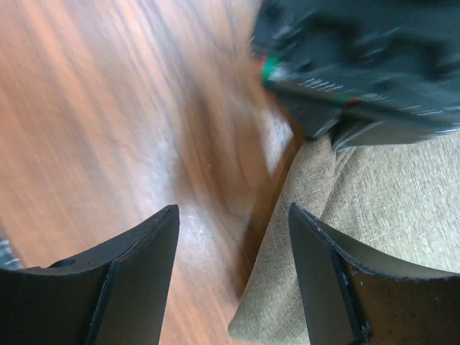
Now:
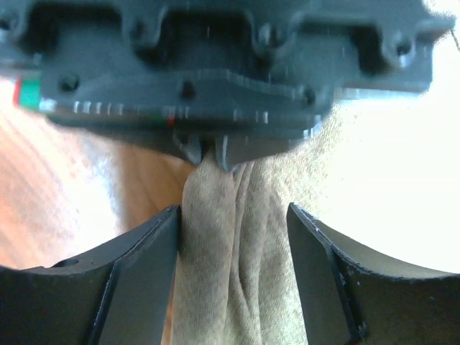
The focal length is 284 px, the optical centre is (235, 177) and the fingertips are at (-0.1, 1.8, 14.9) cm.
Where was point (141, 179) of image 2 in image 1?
[236, 146]
